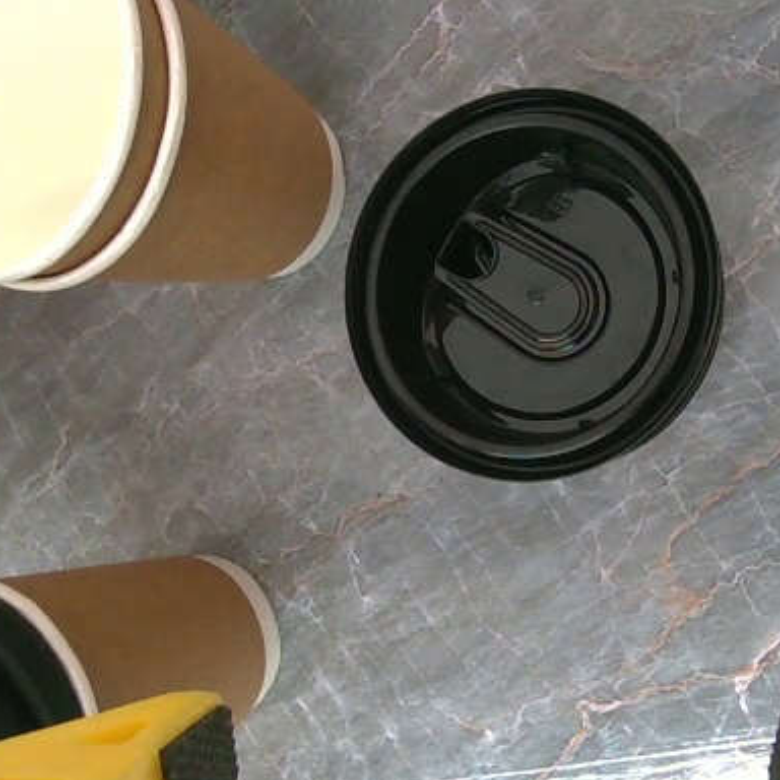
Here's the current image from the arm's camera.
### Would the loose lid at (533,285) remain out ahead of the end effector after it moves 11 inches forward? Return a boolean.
false

